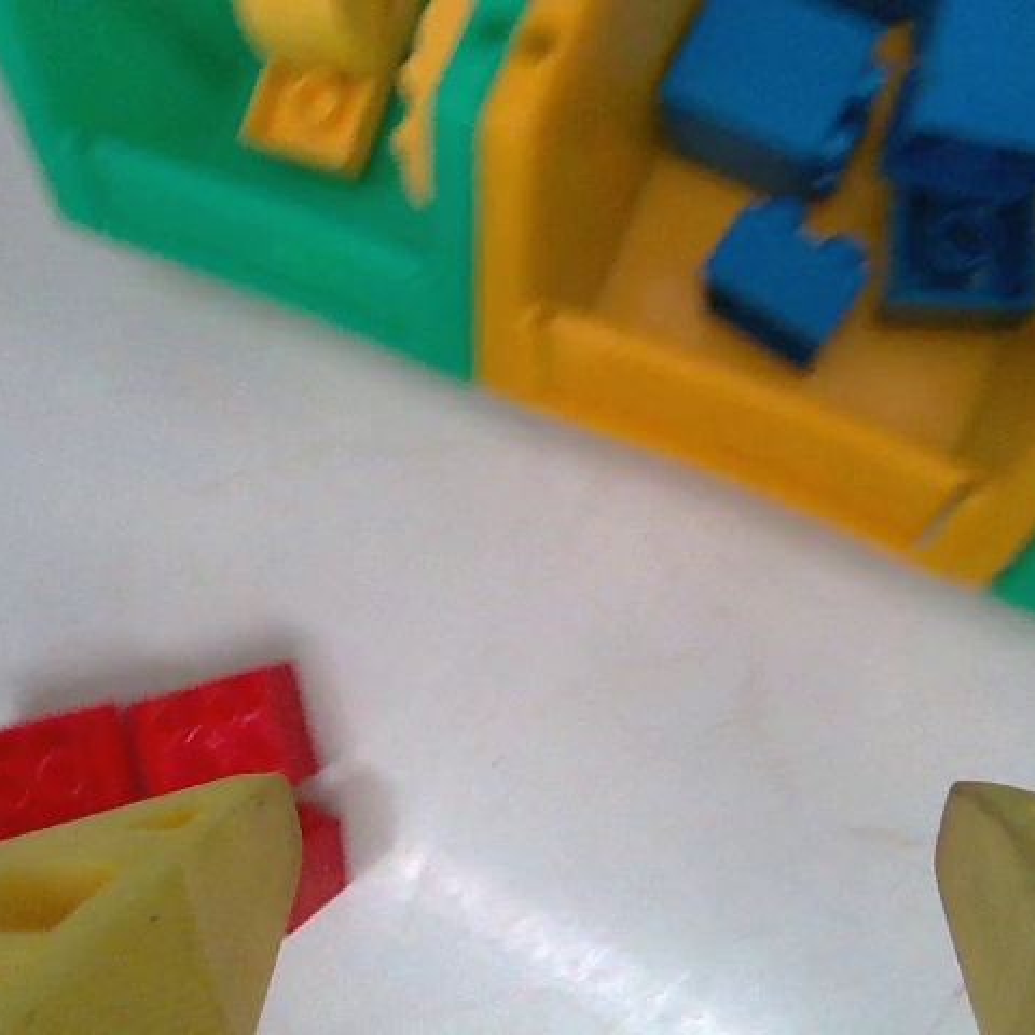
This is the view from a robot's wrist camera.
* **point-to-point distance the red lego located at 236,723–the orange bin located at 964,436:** 8 inches
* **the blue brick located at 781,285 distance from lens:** 7 inches
